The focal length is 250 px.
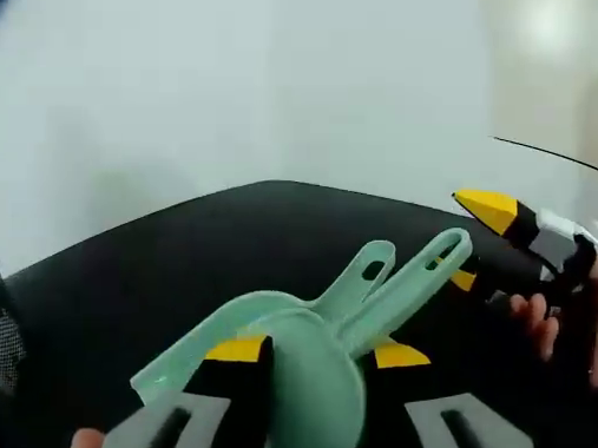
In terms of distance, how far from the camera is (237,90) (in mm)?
534

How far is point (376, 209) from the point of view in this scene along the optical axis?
0.413 meters

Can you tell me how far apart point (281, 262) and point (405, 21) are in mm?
474

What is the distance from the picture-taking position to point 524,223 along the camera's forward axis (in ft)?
0.350

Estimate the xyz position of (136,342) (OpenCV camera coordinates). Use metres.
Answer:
(-0.132, 0.093, 0.151)

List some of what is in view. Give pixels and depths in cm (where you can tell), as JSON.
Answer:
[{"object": "black tabletop", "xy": [169, 276], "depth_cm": 24.1}, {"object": "mint-green dustpan", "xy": [287, 377]}, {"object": "broom", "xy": [411, 280]}]

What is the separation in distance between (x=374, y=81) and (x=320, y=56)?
0.498ft

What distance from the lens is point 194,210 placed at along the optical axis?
44.9 centimetres

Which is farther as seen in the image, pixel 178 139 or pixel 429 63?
pixel 178 139

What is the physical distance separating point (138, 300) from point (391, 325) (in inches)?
8.96

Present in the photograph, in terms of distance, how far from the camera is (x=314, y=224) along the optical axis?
35.8 cm

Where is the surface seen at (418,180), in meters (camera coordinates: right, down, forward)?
(0.221, -0.081, 0.423)

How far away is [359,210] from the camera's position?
0.411m

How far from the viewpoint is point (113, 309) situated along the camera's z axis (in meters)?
0.183

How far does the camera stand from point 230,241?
0.319m

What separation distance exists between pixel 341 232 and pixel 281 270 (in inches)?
4.46

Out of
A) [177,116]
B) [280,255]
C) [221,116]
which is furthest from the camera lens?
[221,116]

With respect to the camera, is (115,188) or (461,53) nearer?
(461,53)
